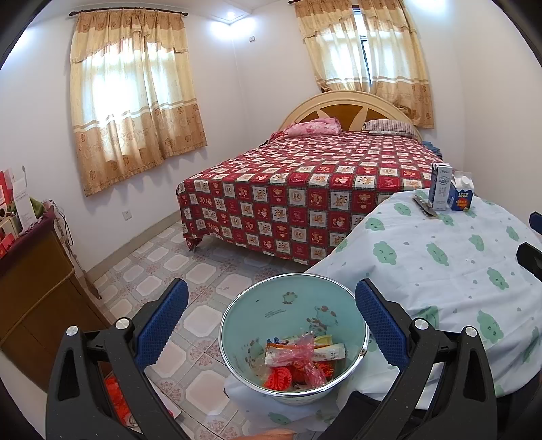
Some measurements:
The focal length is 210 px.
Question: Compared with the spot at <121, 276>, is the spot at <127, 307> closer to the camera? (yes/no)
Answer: yes

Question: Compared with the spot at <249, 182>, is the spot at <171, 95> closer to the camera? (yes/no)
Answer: no

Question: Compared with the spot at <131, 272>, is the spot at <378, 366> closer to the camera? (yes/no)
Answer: yes

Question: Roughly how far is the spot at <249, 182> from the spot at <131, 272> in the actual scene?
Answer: about 1307 mm

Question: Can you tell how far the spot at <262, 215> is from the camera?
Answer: about 1080 mm

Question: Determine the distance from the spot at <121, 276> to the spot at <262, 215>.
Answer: about 1374 mm

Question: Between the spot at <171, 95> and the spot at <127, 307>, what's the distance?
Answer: about 2113 mm

